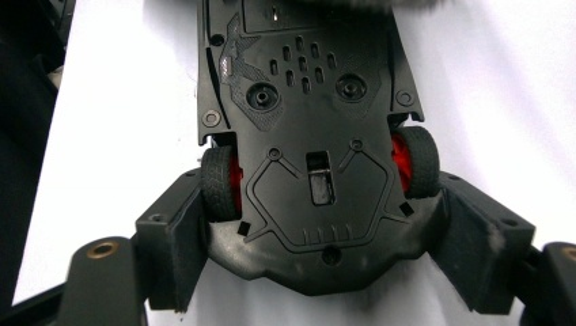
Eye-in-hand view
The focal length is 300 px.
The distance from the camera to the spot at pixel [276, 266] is 0.068 metres.
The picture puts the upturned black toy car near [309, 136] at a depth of 0.077 metres.
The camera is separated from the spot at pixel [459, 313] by 0.093 metres.
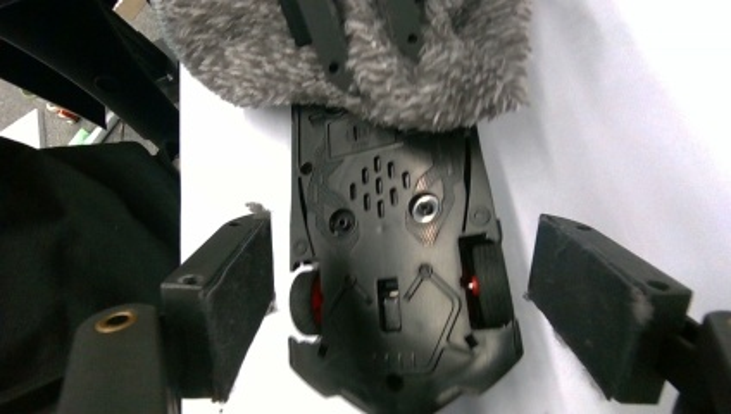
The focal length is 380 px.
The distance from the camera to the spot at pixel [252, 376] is 0.146 metres.
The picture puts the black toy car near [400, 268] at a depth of 0.110 metres.
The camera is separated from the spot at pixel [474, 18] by 0.115 metres.
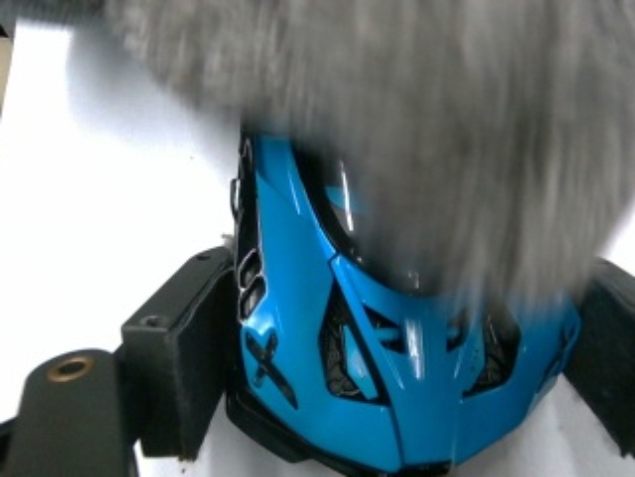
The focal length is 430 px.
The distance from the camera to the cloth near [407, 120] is 0.058 metres.
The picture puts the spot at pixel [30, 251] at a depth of 0.113 metres.
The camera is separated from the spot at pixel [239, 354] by 0.072 metres.
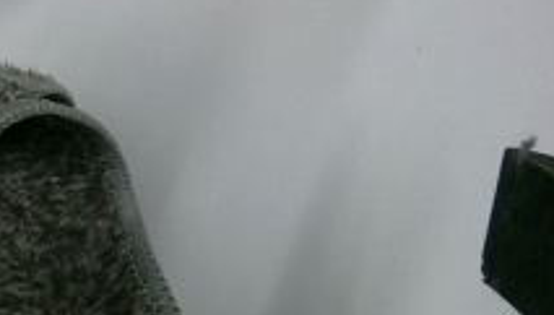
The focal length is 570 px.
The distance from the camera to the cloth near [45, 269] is 0.120 metres.
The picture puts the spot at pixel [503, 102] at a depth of 0.195 metres.
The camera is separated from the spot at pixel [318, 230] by 0.169 metres.
